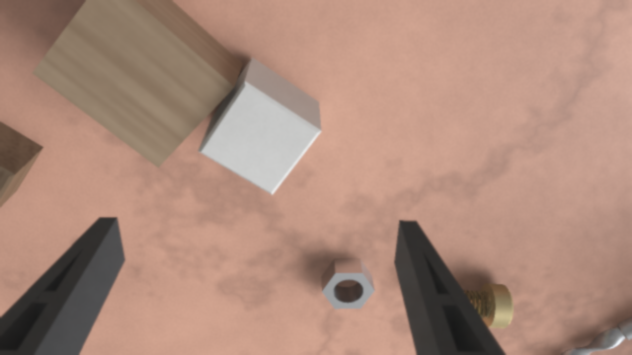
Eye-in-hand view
From the lens, the cube located at (262, 127) is about 16.1cm away.
From the lens, the nut located at (347, 293) is about 22.5cm away.
From the lens, the block located at (140, 71) is about 15.5cm away.
From the lens, the point at (331, 19) is about 17.4cm away.
From the lens, the bolt located at (493, 304) is about 21.7cm away.
